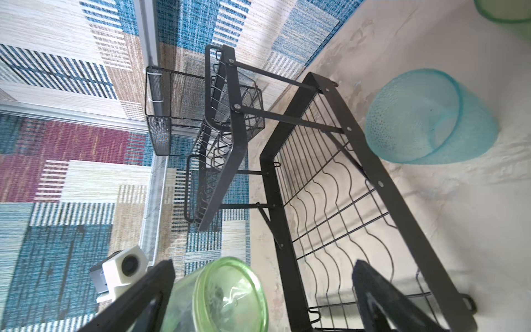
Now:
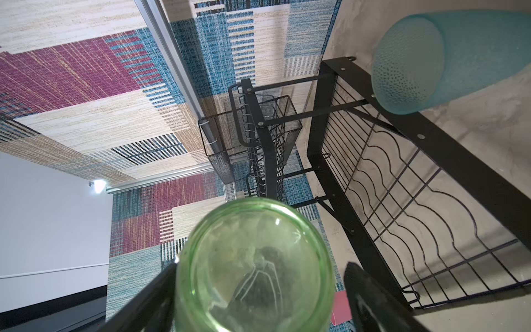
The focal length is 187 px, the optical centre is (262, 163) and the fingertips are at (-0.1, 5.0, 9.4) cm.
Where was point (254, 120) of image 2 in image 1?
[230, 100]
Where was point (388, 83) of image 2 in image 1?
[379, 126]
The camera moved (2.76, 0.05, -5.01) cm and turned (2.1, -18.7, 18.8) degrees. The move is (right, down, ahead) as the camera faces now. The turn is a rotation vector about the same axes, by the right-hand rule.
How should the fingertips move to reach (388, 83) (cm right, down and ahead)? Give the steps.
Match in image 1: (379, 126)
Lens distortion: small
With the camera's turn undone = (379, 126) rotated by (-2.1, 18.7, -18.8) degrees = (461, 65)
Shift in x = 461 − 388 = 73 px
Pixels from centre = 461 − 262 = 199 px
Depth = (focal length × move right − pixels from centre × move ahead) ÷ shift = (187 × 2.76 − 199 × (-5.01)) ÷ 73 = (516.12 − (-996.99)) ÷ 73 = 1513.11 ÷ 73 = 20.7 cm
Right of the camera ≈ 14.0 cm
Down from the camera ≈ -8.4 cm
From the fingertips = (right, down, depth) − fingertips = (14.0, -8.4, 20.7) − (-0.1, 5.0, 9.4) = (14.1, -13.4, 11.3) cm
Would closing now pinch that exact spot? no
